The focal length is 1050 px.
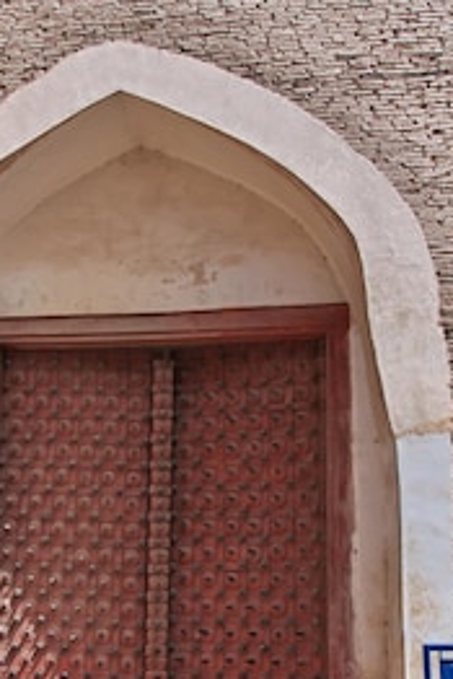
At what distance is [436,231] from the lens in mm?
6486

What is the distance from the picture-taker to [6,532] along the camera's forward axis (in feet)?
22.9

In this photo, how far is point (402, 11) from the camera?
7.04 m

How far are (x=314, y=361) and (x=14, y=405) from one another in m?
2.11

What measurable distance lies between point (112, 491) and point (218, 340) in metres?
1.26

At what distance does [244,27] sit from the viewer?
7.09m

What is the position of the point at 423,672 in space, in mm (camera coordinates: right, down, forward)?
(1052, 1782, 5558)

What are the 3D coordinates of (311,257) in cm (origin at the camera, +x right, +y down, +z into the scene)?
(56, -53, 717)

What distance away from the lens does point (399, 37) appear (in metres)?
6.96

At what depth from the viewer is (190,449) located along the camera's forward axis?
7.15m

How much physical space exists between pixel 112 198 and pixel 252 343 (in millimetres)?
1436

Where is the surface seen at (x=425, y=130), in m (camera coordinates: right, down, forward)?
(1.21, -1.26, 6.73)

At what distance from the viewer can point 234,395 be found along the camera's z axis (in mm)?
7245

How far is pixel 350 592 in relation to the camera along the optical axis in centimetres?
641

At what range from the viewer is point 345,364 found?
6.88 m

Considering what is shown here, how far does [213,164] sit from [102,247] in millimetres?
952

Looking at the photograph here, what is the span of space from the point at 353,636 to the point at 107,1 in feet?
14.6

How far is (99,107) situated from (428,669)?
159 inches
